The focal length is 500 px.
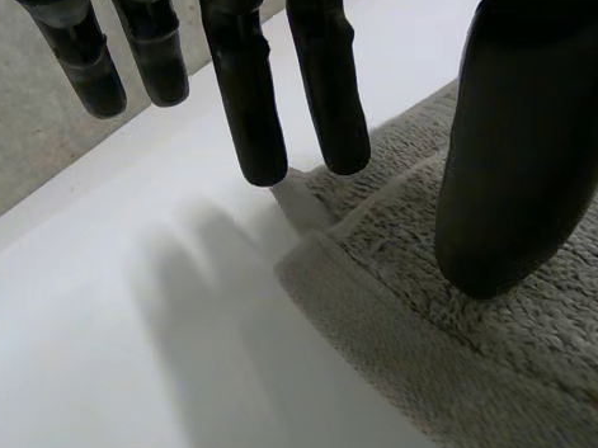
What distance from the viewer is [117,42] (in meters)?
0.48

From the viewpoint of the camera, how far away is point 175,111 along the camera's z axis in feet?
1.44

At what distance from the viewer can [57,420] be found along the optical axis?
0.19m

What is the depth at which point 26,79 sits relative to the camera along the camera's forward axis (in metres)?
0.46

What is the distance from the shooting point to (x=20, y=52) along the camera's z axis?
1.472ft

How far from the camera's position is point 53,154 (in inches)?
19.08

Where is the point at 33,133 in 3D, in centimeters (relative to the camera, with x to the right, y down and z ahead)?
(-24.6, -8.4, 47.2)

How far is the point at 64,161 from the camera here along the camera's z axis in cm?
49.0

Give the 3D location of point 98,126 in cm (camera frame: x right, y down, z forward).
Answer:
(-19.5, -9.5, 49.5)

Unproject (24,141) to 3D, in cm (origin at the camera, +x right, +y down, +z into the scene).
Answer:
(-25.4, -7.6, 47.0)

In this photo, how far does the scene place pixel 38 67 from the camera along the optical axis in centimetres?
45.9

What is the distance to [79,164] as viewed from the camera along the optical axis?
0.47 metres
